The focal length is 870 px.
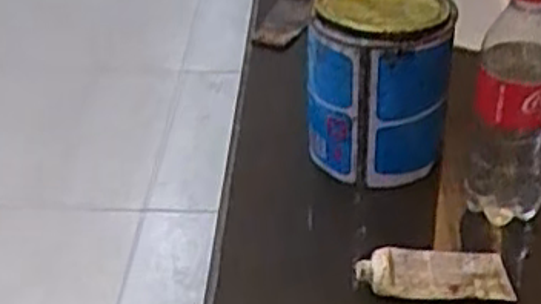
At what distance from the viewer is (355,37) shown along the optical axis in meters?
0.614

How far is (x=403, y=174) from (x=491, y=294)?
0.134 meters

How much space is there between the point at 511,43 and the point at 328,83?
0.427 feet

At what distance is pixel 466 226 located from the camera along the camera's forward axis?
0.681 meters

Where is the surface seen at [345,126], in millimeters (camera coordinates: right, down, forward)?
(57, -19, 667)

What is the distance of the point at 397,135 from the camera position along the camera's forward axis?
66.3 cm

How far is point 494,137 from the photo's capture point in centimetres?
59.5

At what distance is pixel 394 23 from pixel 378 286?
178mm

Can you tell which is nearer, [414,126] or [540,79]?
[540,79]

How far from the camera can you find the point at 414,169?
68.1cm

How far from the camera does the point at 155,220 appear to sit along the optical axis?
6.301 feet

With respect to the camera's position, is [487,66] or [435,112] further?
[435,112]

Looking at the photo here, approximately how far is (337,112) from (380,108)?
0.114 ft

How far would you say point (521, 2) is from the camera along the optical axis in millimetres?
553

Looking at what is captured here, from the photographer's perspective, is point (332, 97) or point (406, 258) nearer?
point (406, 258)

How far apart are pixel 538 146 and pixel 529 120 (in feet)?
0.108

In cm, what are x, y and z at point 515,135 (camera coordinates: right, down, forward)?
(16.1, -1.1, 58.3)

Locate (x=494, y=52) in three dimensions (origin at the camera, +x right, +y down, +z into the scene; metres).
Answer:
(0.150, -0.067, 0.595)

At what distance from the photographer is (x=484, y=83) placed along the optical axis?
23.52 inches

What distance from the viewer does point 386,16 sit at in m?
0.622

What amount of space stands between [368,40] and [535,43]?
110 millimetres
